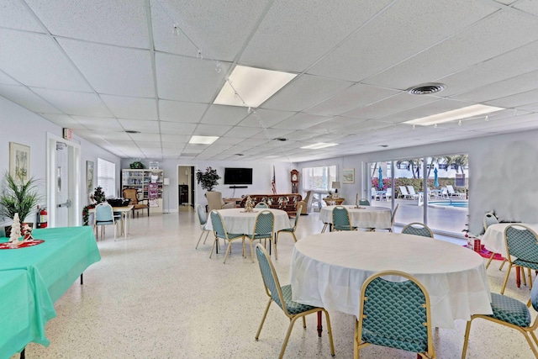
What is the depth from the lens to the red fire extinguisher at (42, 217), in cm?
406.2
